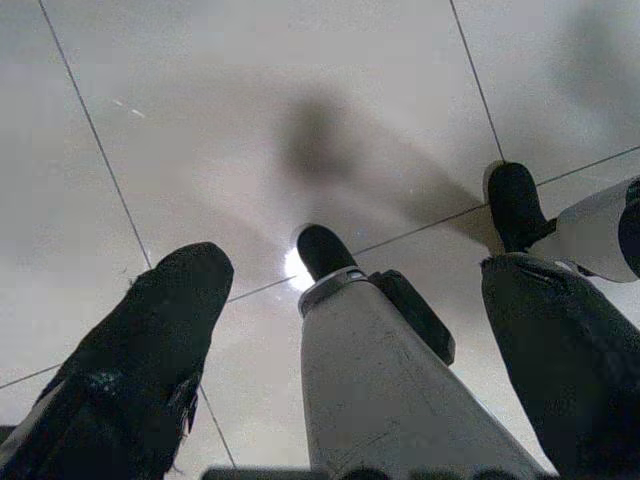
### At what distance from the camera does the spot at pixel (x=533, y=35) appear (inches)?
Approximately 24.0 in

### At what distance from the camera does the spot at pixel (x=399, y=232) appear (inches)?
Approximately 24.7 in

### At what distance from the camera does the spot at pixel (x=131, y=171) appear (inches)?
Approximately 24.0 in

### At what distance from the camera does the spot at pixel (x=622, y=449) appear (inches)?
Approximately 2.4 in

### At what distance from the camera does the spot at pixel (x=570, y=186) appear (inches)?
Approximately 24.9 in

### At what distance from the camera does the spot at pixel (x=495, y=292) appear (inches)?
Approximately 3.8 in

